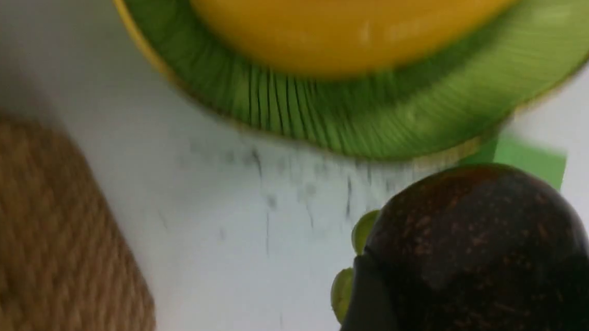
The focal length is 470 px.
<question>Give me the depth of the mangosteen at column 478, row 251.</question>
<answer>It's roughly 9.9 cm from the lens.</answer>
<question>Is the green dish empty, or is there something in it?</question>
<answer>There's something in it.</answer>
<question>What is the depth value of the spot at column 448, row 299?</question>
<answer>Approximately 9.7 cm.</answer>
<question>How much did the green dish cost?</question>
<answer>Can't tell from the photo.</answer>
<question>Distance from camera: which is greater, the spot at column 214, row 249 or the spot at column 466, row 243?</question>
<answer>The spot at column 214, row 249 is more distant.</answer>
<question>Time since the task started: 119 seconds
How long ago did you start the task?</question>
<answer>The task started 119 seconds ago.</answer>
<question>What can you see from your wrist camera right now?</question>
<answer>A dark purple, round fruit-like object with green leafy bits is close to the camera, with a green ridged dish holding something yellow and a brown textured object nearby on a marked white surface.</answer>
